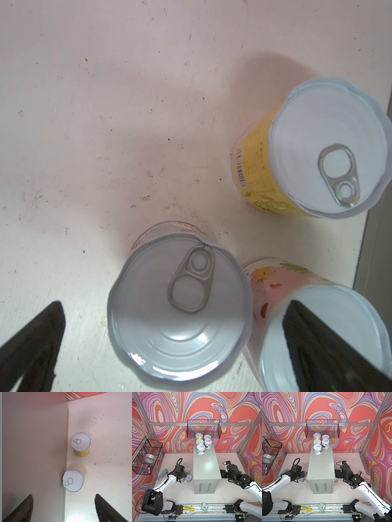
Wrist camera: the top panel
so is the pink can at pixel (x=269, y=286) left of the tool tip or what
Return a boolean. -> false
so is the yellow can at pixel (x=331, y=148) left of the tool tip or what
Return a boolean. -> false
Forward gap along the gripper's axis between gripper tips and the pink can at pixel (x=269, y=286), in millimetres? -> 35 millimetres
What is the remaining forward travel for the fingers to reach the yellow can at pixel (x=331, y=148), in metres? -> 0.059 metres
